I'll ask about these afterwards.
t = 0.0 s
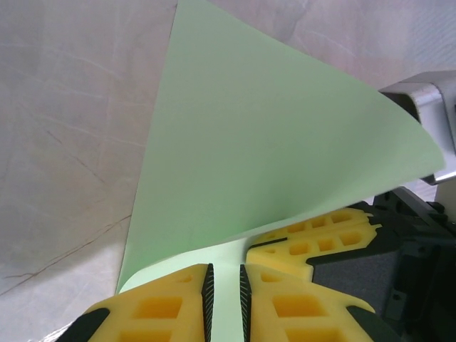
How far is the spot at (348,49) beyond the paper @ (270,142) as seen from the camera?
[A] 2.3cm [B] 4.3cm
A
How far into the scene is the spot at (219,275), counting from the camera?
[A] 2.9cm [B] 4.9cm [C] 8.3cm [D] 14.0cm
D
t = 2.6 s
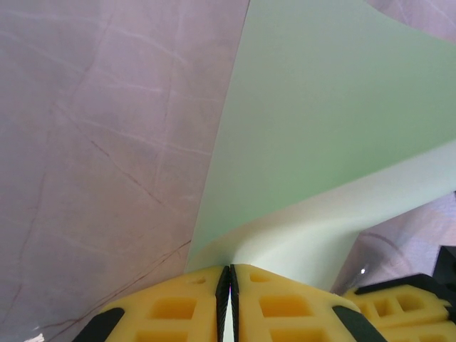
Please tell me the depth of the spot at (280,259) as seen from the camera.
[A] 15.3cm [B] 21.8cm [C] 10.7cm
C
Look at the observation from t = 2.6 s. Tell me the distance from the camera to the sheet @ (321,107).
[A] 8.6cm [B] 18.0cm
A
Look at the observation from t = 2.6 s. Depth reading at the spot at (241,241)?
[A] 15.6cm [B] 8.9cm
B
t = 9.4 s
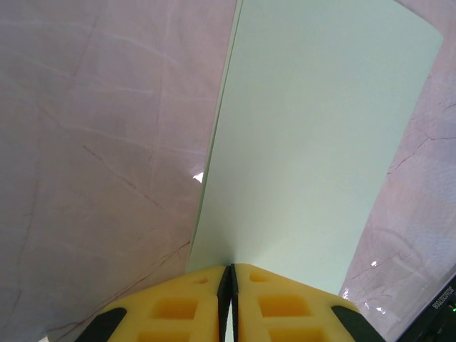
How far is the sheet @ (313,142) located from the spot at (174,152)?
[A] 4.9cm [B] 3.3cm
A
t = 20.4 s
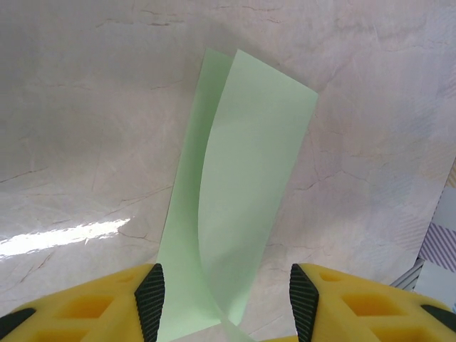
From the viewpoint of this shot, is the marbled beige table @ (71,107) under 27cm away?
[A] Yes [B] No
A
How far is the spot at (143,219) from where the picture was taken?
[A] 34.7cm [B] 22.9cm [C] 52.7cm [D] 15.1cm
D
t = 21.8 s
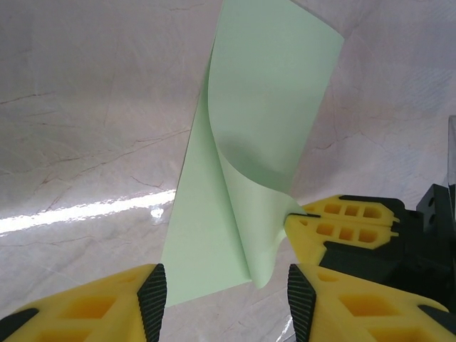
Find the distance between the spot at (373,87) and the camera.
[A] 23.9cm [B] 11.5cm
A
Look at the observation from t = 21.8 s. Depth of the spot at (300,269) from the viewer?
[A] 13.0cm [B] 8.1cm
B
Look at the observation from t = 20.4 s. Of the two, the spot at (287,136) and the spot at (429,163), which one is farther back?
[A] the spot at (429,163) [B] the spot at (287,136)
A
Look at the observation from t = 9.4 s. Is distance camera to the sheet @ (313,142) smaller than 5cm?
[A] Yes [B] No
B
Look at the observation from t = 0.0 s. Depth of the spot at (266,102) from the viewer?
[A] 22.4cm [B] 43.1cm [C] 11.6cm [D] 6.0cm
C
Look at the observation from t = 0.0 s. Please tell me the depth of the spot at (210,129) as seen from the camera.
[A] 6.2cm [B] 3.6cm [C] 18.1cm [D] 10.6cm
D
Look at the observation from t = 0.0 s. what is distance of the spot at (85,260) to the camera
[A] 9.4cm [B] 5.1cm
A
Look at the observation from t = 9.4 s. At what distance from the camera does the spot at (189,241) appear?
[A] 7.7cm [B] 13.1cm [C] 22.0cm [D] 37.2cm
A
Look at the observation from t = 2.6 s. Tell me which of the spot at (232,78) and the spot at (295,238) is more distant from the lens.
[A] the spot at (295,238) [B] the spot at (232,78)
A
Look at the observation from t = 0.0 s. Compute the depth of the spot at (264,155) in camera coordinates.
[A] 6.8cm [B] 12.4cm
B
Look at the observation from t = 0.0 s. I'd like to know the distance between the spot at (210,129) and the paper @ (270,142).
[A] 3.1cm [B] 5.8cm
A
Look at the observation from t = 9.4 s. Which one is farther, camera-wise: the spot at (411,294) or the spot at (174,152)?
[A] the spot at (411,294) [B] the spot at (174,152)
A
